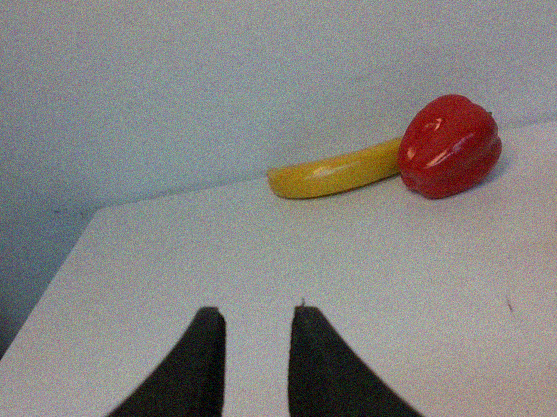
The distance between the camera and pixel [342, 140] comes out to 22.5 inches.
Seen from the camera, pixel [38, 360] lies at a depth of 16.0 inches.
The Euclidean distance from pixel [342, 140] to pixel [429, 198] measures 5.1 inches.
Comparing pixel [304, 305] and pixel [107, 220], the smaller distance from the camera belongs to pixel [304, 305].
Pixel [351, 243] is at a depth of 17.6 inches.
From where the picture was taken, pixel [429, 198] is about 18.8 inches away.
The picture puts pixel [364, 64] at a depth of 20.7 inches.
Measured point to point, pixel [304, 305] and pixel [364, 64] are 10.1 inches apart.
